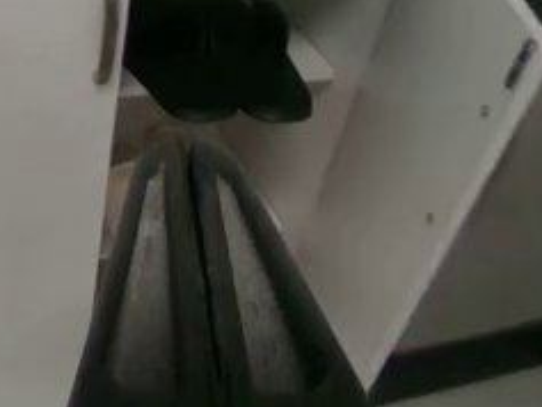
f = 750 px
Pick the nearer of the spot at pixel (211,49) and the spot at pixel (97,51). Tell me briefly. Answer: the spot at pixel (97,51)
Pick the nearer of the spot at pixel (495,85) and the spot at pixel (460,291). Tell me briefly. Answer: the spot at pixel (495,85)
Pick the nearer of the spot at pixel (522,312) and the spot at pixel (360,277). Tell me briefly. Answer: the spot at pixel (360,277)
The spot at pixel (360,277) is how far from the spot at pixel (495,85)? Tell me briefly. Answer: Around 271 millimetres, point to point.
